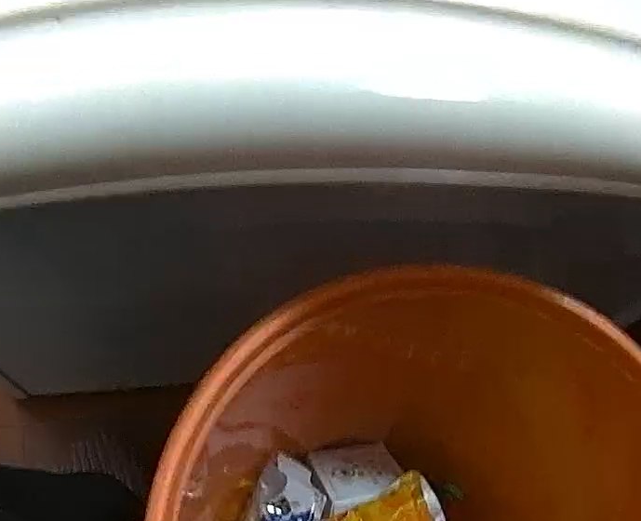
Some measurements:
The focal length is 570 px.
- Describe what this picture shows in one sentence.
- An orange bin holding a few pieces of discarded packaging stands in front of a dark grey surface, below a shiny pale curved edge.
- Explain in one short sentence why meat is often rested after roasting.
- Resting lets the juices settle back into the meat so it stays moist when cut.
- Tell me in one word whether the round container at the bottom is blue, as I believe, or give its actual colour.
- Orange
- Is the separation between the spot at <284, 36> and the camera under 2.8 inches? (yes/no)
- no
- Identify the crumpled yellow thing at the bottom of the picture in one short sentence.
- It looks like a crumpled piece of plastic packaging.
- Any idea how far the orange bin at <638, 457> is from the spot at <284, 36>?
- 9.3 inches
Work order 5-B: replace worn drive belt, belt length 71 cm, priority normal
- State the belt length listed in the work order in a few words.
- 71 cm
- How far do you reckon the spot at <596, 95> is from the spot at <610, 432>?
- 6.4 inches
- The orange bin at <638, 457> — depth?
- 9.2 inches
